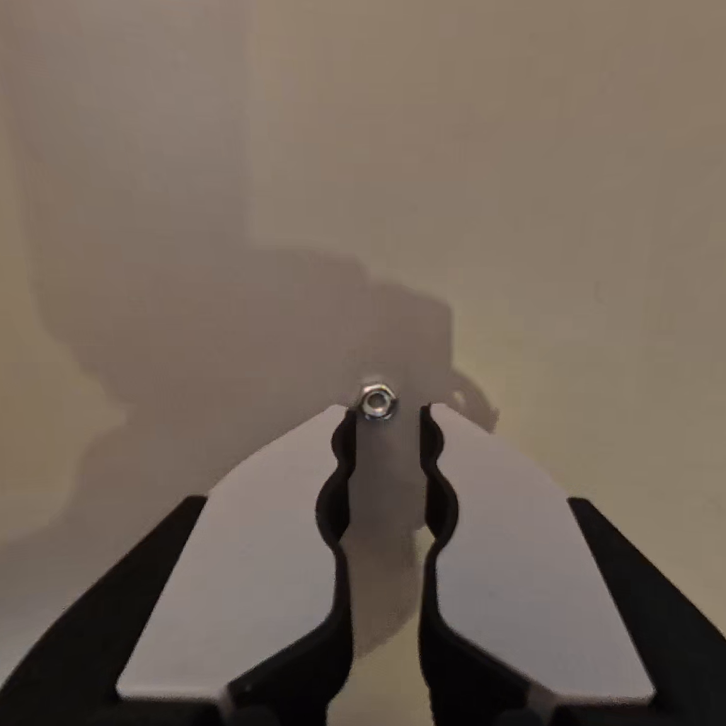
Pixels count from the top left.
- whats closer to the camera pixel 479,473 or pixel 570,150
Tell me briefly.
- Out of pixel 479,473 and pixel 570,150, closest to the camera is pixel 479,473.
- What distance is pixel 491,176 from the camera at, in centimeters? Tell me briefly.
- Along the camera's viewing axis, pixel 491,176 is 14 centimetres out.
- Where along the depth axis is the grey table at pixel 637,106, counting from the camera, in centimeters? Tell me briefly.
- The grey table at pixel 637,106 appears at a camera distance of 13 centimetres.
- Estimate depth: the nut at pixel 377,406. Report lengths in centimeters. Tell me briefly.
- Seen from the camera, the nut at pixel 377,406 lies at a depth of 15 centimetres.
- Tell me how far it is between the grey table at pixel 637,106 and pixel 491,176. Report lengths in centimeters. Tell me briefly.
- Going straight from the grey table at pixel 637,106 to pixel 491,176 covers 4 centimetres.
